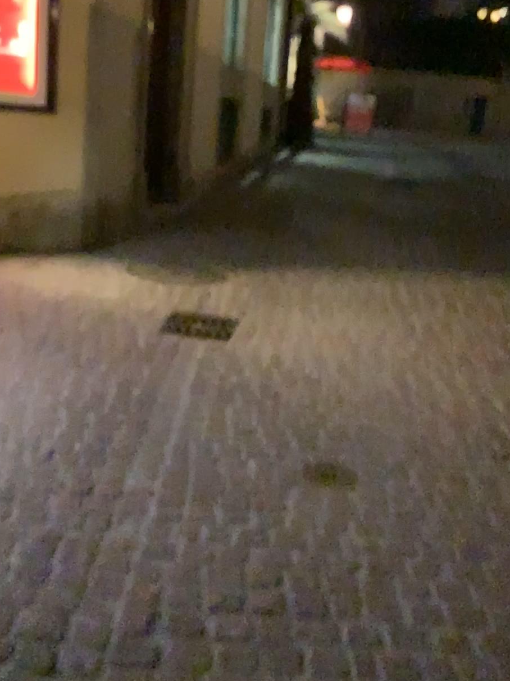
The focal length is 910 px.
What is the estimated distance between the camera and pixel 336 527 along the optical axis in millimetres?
2787

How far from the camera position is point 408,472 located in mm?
3223

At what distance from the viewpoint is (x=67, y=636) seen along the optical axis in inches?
85.5

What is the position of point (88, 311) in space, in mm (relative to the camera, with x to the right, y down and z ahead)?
(-904, -154, 4913)

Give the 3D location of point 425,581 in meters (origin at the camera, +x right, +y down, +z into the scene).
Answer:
(0.46, 0.65, 2.51)

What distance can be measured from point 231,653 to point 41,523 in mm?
780

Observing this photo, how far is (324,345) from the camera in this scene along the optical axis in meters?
4.69

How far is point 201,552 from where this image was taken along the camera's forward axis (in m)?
2.59

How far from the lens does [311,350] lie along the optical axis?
461 centimetres

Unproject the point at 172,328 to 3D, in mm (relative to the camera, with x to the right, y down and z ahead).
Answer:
(-435, -61, 4784)

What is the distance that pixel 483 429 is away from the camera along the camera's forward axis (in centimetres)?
367

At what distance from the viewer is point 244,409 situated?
376 cm

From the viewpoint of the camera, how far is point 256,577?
2.48 metres
